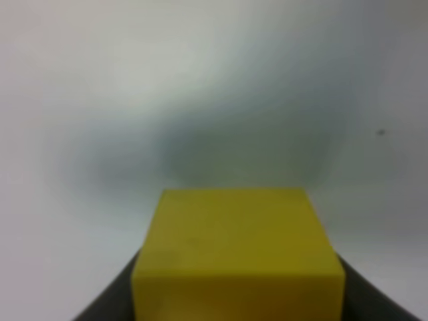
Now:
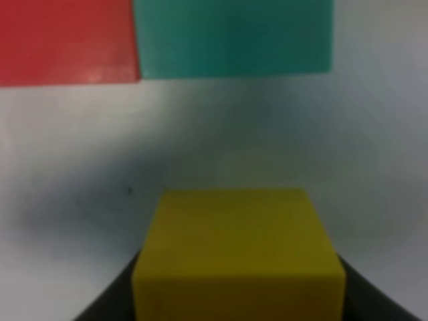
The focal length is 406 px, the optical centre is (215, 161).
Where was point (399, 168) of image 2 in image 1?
out of view
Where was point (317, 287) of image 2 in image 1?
moved
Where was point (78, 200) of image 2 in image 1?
out of view
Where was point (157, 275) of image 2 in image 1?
moved
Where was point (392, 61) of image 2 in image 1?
out of view
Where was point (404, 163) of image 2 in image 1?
out of view
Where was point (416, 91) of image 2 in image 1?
out of view
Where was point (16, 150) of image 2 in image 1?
out of view
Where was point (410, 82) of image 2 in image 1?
out of view
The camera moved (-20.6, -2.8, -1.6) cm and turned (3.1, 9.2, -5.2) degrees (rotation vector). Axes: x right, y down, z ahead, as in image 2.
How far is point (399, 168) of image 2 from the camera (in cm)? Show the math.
Match in image 1: out of view, so can't triangulate
Estimated depth ≈ 13.0 cm
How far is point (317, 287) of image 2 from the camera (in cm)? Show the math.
Match in image 1: it moved, so can't triangulate
Estimated depth ≈ 7.8 cm
